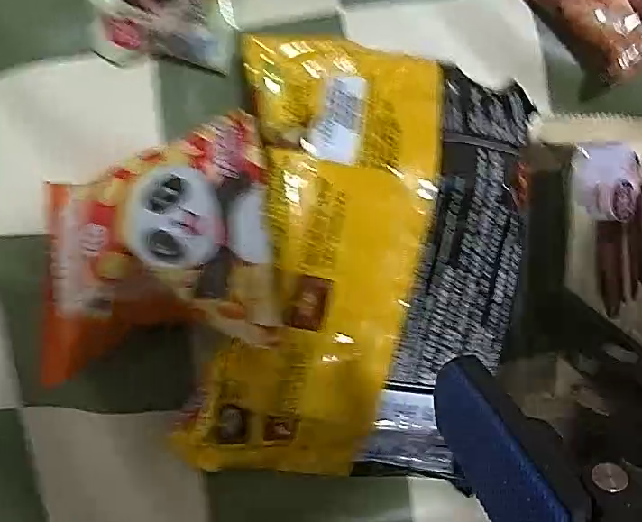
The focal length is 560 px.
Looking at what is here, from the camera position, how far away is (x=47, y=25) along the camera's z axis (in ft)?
0.72

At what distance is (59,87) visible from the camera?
223 millimetres

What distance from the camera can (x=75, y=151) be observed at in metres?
0.22

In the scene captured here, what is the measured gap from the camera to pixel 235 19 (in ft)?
0.73

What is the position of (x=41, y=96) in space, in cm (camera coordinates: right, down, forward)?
(-12.5, -7.4, 22.3)

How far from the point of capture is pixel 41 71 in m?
0.22

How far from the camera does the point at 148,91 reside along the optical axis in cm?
22.3

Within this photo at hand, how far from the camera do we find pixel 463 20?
0.22 meters

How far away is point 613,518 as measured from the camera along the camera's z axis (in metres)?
0.07

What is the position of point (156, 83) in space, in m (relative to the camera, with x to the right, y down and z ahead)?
(-0.069, -0.076, 0.223)

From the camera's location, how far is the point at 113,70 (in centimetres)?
22.2
